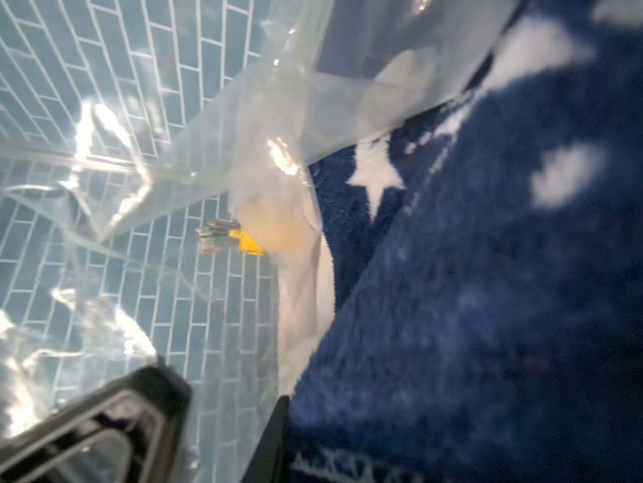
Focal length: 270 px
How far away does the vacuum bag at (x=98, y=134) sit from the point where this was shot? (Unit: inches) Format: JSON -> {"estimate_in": 24.8}
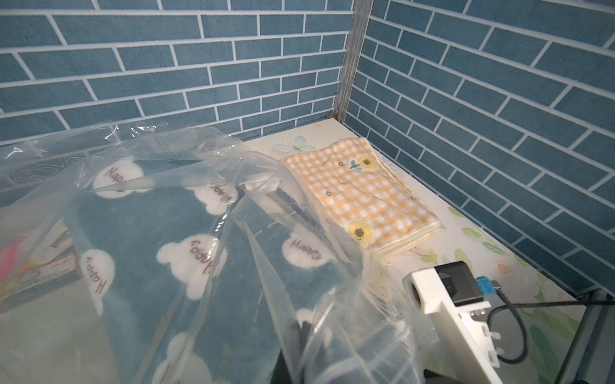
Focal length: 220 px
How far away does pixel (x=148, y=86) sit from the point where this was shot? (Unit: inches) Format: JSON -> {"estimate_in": 16.5}
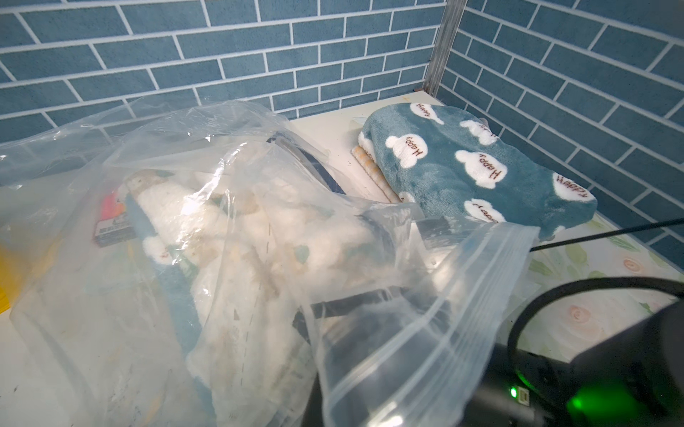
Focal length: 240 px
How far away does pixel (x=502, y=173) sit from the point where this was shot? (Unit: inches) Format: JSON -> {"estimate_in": 13.8}
